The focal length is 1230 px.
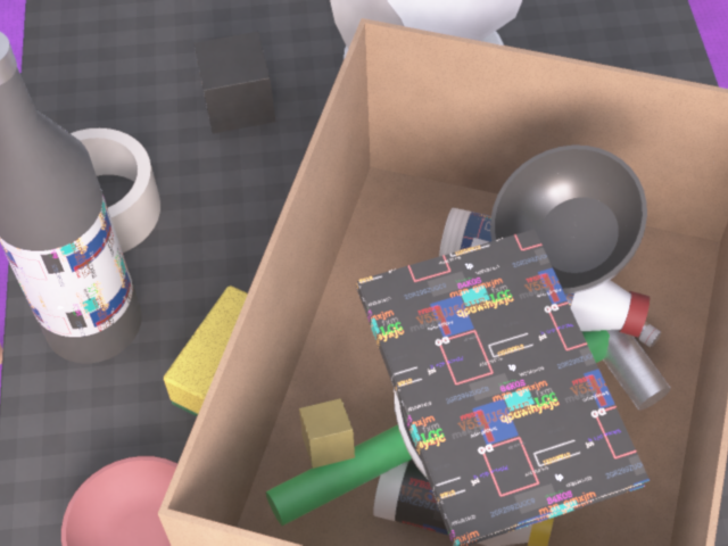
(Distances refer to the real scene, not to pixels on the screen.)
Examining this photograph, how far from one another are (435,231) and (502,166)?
0.075 m

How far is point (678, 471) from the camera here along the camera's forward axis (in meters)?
0.874

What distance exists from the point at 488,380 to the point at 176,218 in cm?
36.1

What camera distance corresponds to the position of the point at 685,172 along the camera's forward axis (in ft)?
3.044

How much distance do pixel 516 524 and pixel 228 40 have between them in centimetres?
51.9

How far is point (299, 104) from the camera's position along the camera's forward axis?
3.543ft

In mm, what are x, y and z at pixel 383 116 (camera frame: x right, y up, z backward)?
(16, 124, -977)

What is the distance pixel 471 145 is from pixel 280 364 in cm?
24.1

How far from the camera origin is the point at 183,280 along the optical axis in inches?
38.59

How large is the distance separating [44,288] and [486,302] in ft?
1.007

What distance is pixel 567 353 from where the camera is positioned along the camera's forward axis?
77.1 cm

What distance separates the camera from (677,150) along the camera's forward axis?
2.989ft

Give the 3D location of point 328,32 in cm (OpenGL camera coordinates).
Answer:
(-3.3, 22.0, -112.7)

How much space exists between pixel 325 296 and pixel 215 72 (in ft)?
0.714

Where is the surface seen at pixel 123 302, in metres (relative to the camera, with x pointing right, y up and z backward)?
(-0.178, -0.021, -0.910)

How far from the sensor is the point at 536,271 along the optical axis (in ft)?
2.613

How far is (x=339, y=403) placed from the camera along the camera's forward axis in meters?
0.810

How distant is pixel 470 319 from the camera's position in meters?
0.779
